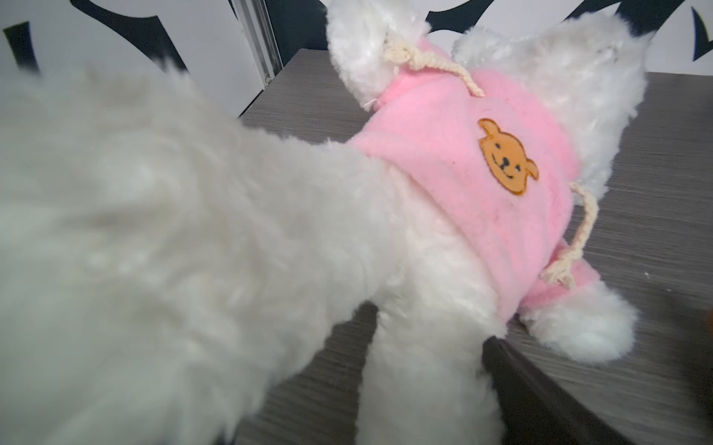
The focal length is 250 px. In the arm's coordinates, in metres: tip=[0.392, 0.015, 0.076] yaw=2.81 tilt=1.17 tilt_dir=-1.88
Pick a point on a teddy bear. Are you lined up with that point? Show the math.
Teddy bear: at (425, 239)
Where the gripper would land if lowered straight down: (367, 382)
Gap right in the picture ≈ 0.026 m
Gap up in the picture ≈ 0.032 m
Picture right, in the arm's axes = (cos(yaw), sin(yaw)) = (cos(2.81), sin(2.81)) = (-0.946, 0.326)
Picture up, in the arm's axes = (-sin(yaw), cos(yaw)) = (-0.326, -0.946)
Move = gap right · picture right + gap up · picture up = 0.026 · (-0.946, 0.326) + 0.032 · (-0.326, -0.946) = (-0.035, -0.022) m
Target = tip + move = (0.392, 0.015) + (-0.035, -0.022) = (0.357, -0.007) m
Length of the move = √((-0.035)² + (-0.022)²) = 0.041 m
Lined up (within 0.02 m)? 0.041 ≥ 0.02, so no
